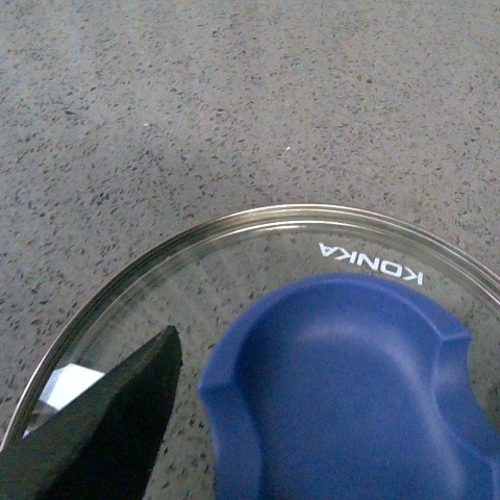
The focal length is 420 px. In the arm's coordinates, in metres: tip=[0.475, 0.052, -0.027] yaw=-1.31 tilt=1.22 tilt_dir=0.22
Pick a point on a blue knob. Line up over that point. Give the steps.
Blue knob: pixel (352, 396)
Spot straight below the gripper: (335, 343)
Offset right in the picture ~ 0.000 m
Offset up in the picture ~ -0.018 m
Picture right, in the arm's axes = (cos(yaw), sin(yaw)) = (cos(-1.31), sin(-1.31)) = (0.258, -0.966)
Picture up, in the arm's axes = (-sin(yaw), cos(yaw)) = (0.966, 0.258)
Move = offset right * picture right + offset up * picture up = 0.000 * (0.258, -0.966) + (-0.018) * (0.966, 0.258) = (-0.017, -0.005) m
Target = tip + move = (0.475, 0.052) + (-0.017, -0.005) = (0.458, 0.047) m
Length of the move = sqrt((-0.017)**2 + (-0.005)**2) = 0.018 m
Lined up before the move (within 0.02 m)? 0.018 < 0.02, so yes
